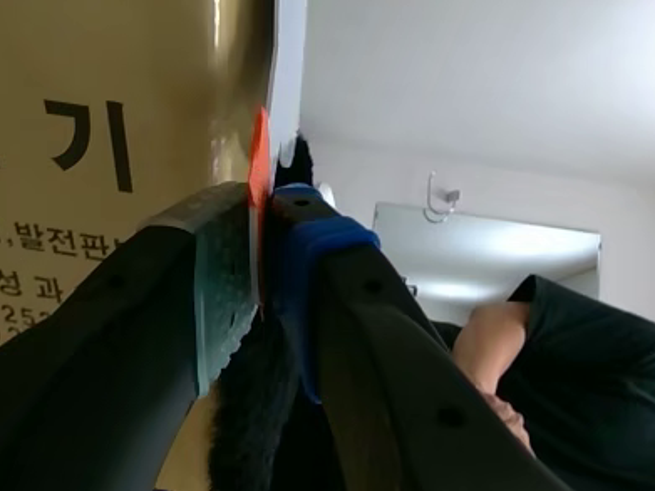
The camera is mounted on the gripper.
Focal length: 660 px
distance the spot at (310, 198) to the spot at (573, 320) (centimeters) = 87
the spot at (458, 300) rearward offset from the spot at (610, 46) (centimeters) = 101
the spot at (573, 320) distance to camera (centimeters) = 91
